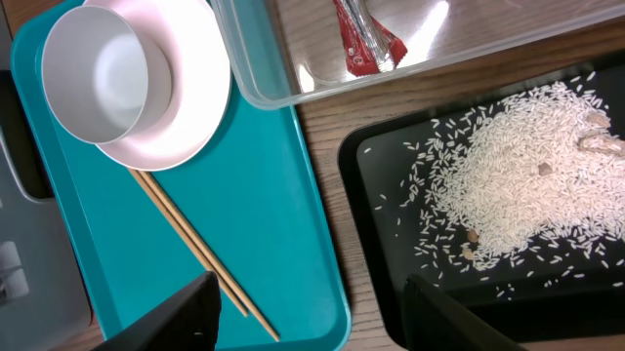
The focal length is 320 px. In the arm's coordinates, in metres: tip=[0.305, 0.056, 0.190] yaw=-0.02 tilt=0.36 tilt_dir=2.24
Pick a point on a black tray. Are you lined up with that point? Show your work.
Black tray: at (573, 310)
Where the gripper would land: (361, 180)
Gap right in the image ~ 0.171 m
Gap up in the image ~ -0.097 m
Image right, in the arm's axes = (cos(yaw), sin(yaw)) = (cos(-0.02), sin(-0.02)) = (1.000, -0.020)
Image up, in the arm's axes = (-sin(yaw), cos(yaw)) = (0.020, 1.000)
Move = gap right * image right + gap up * image up = 0.171 * (1.000, -0.020) + (-0.097) * (0.020, 1.000) = (0.169, -0.100) m
New position = tip + move = (0.305, 0.056) + (0.169, -0.100) = (0.474, -0.044) m
Distance to move = sqrt(0.169**2 + (-0.100)**2) = 0.196 m
Lined up (within 0.02 m)? 0.196 >= 0.02, so no
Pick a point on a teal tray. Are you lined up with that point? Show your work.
Teal tray: at (244, 193)
Where the gripper would land: (361, 180)
Gap right in the image ~ -0.115 m
Gap up in the image ~ -0.019 m
Image right, in the arm's axes = (cos(yaw), sin(yaw)) = (cos(-0.02), sin(-0.02)) = (1.000, -0.020)
Image up, in the arm's axes = (-sin(yaw), cos(yaw)) = (0.020, 1.000)
Move = gap right * image right + gap up * image up = -0.115 * (1.000, -0.020) + (-0.019) * (0.020, 1.000) = (-0.115, -0.017) m
New position = tip + move = (0.305, 0.056) + (-0.115, -0.017) = (0.190, 0.039) m
Distance to move = sqrt((-0.115)**2 + (-0.017)**2) = 0.116 m
Lined up (within 0.02 m)? 0.116 >= 0.02, so no
